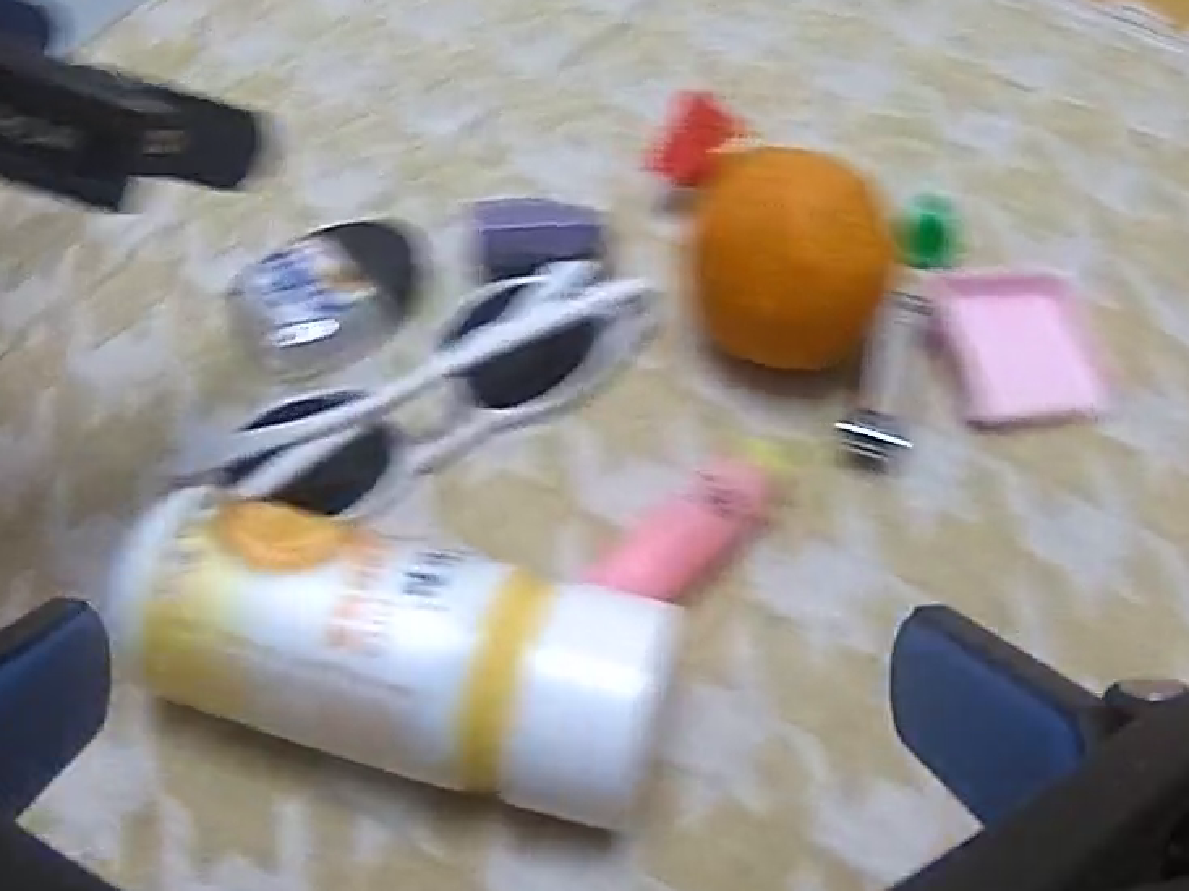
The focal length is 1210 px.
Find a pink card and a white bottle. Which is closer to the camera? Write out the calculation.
Pink card: pixel (1013, 334), depth ≈ 29.3 cm
White bottle: pixel (428, 663), depth ≈ 20.6 cm
Depths: 20.6 < 29.3
Closer to the camera: white bottle
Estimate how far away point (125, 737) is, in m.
0.244
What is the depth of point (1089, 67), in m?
0.373
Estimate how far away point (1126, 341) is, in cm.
29.4
